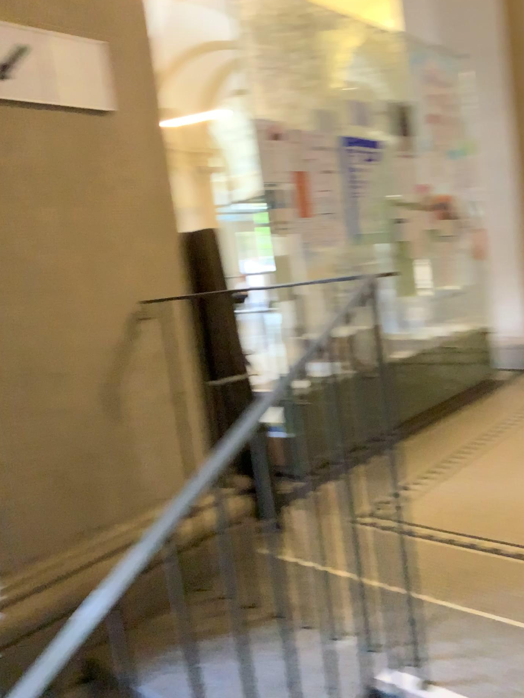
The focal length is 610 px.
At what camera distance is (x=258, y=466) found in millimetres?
1517

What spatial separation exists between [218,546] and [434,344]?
2.44 metres

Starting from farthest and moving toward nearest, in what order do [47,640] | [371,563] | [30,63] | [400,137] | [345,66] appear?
[400,137] > [345,66] > [371,563] > [30,63] > [47,640]

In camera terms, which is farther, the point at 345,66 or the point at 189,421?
the point at 345,66

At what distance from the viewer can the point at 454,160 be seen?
14.2 feet

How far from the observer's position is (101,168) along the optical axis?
196 cm

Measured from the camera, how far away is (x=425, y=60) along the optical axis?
4.10 meters

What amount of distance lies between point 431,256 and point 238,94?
1.86m

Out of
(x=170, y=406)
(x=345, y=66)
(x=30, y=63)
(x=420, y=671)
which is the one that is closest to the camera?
(x=420, y=671)

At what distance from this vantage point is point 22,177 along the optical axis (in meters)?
1.76

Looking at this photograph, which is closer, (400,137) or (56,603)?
(56,603)

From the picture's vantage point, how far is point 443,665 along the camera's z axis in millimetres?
1520

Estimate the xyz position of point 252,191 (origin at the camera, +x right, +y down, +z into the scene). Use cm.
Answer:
(-5, -73, 283)

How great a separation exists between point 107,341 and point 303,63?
201cm

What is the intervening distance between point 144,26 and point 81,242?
0.81m

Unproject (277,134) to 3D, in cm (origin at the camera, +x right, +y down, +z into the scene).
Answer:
(8, -105, 298)

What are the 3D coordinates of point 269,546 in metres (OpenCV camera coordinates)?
(0.02, 0.65, 2.01)

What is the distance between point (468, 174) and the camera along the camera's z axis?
4422mm

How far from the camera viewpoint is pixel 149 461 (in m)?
2.08

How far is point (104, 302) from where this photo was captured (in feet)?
6.41

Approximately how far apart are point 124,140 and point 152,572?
144 cm

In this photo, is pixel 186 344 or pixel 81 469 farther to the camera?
pixel 186 344

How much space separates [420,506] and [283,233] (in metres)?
1.41
